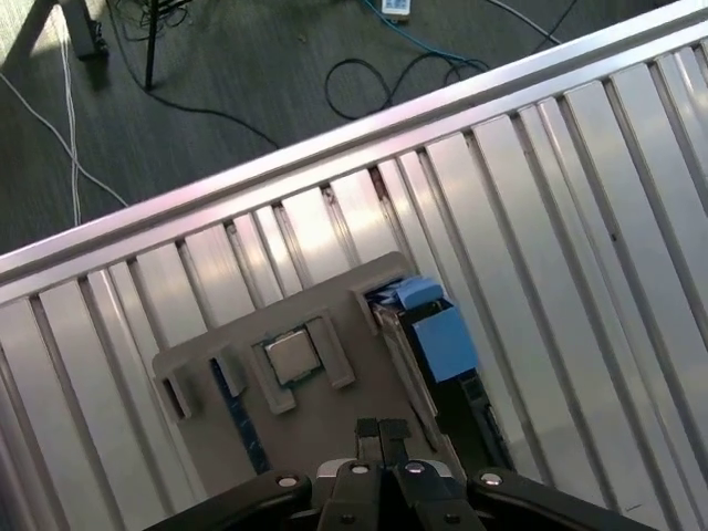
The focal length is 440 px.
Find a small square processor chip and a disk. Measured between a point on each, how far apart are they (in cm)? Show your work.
Small square processor chip: at (293, 356), depth ≈ 31.9 cm
Disk: at (426, 332), depth ≈ 17.9 cm
Gap in the image plane ≈ 8.1 cm
Depth gap = 31.9 - 17.9 = 14.0 cm
Distance = sqrt(gap in the image plane^2 + depth gap^2) = sqrt(8.1^2 + 14.0^2) = 16.2 cm
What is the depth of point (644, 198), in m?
0.345
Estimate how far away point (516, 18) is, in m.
1.213
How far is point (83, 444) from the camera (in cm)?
33.4
